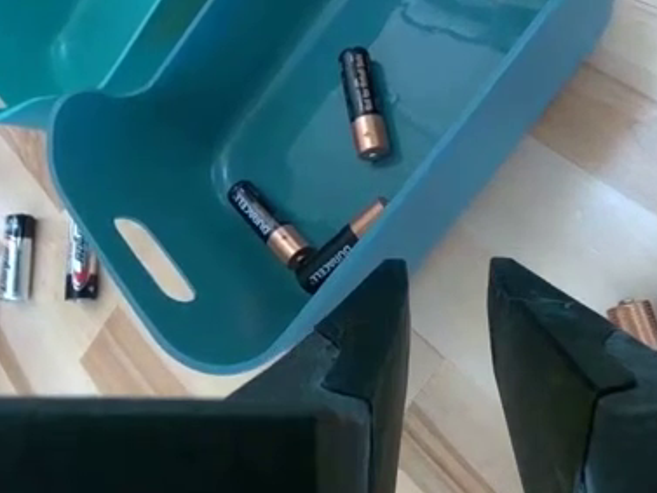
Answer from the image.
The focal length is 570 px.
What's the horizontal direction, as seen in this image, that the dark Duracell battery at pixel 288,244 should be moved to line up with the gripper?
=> Right
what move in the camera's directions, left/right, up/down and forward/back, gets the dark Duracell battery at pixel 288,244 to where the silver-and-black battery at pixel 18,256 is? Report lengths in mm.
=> Left 169mm, down 15mm, forward 83mm
